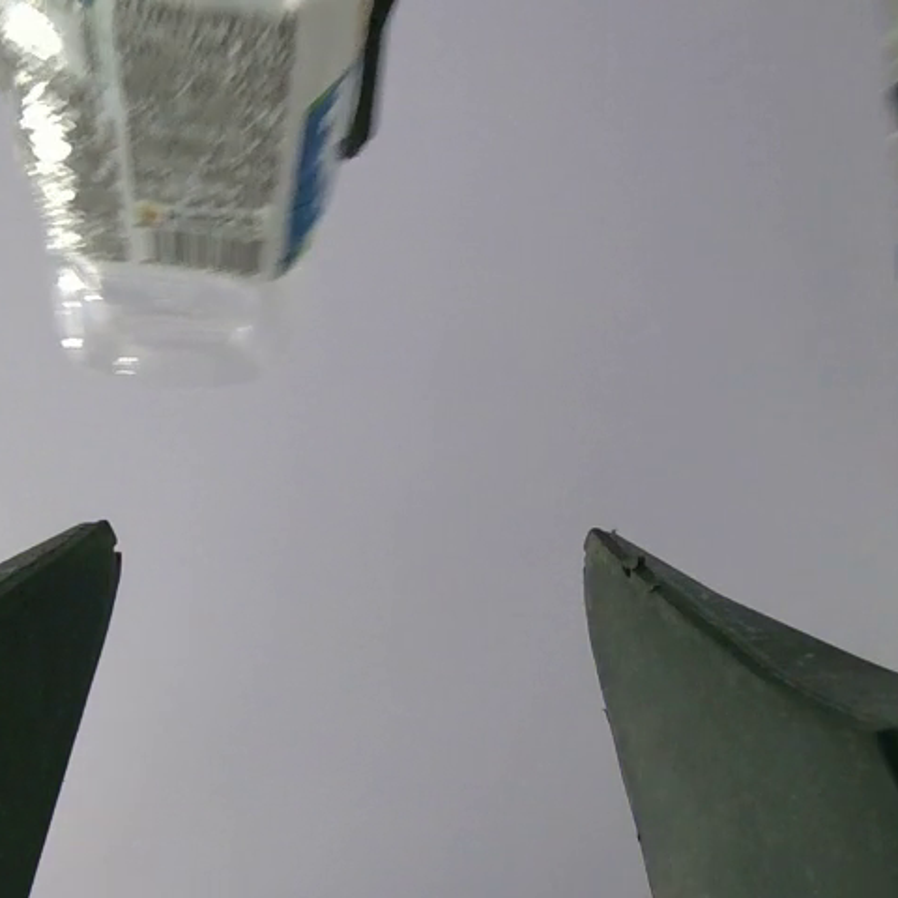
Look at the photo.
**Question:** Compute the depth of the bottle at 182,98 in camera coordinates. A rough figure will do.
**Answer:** The depth is 15cm.

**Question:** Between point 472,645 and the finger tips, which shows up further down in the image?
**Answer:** In the image, point 472,645 appears further down.

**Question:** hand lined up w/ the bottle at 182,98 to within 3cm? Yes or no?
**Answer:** no

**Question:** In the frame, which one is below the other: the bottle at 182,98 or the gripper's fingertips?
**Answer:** In the frame, the gripper's fingertips are below the bottle at 182,98.

